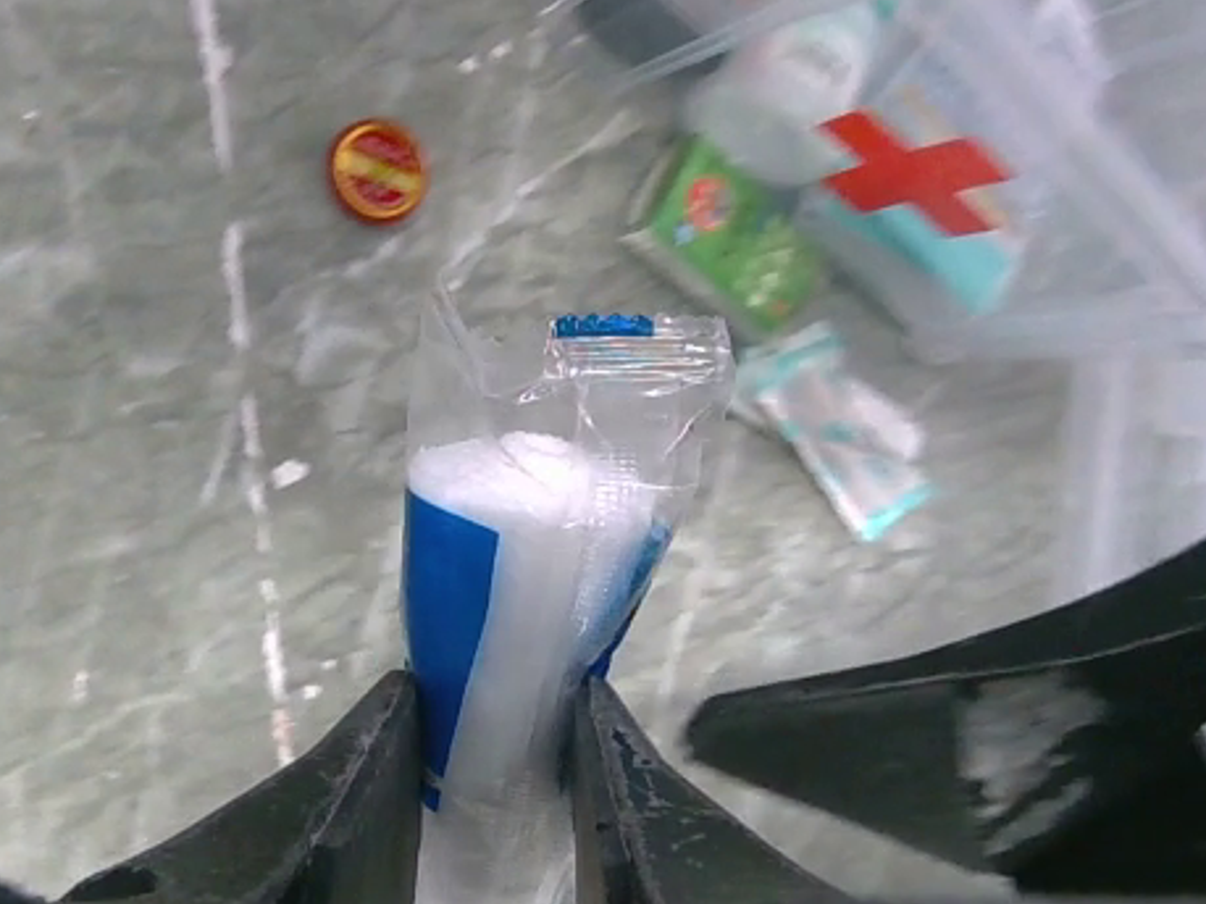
to get centred horizontally in the frame, the red cross needs to go left.
The teal-edged packet at column 828, row 427 is the target; the vertical direction the green packet at column 731, row 232 needs to travel in the image is down.
In the camera's frame, moving the green packet at column 731, row 232 to where the red cross at column 910, row 169 is takes 0.04 meters to the right, 0.01 meters up and 0.03 meters back.
